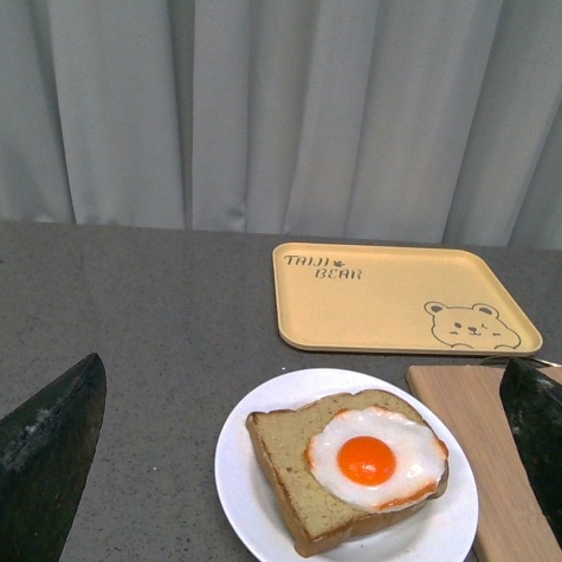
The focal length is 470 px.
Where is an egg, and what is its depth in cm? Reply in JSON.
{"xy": [379, 460], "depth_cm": 32.8}
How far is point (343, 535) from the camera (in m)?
0.315
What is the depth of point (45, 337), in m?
0.516
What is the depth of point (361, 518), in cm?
30.8
